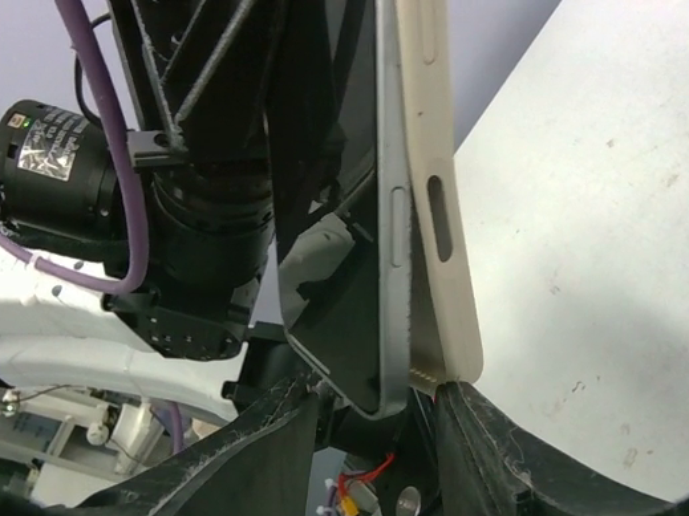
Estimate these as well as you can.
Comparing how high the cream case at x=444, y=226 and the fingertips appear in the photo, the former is higher.
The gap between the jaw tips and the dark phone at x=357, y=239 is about 41 millimeters.
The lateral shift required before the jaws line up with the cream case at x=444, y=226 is 16 millimeters right.
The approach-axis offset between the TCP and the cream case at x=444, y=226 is 12 millimeters.
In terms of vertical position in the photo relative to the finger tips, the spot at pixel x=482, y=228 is further up.
